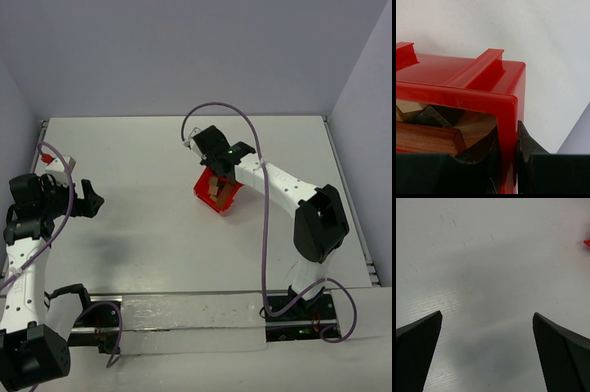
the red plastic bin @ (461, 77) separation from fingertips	6.0cm
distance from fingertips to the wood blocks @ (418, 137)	9.2cm
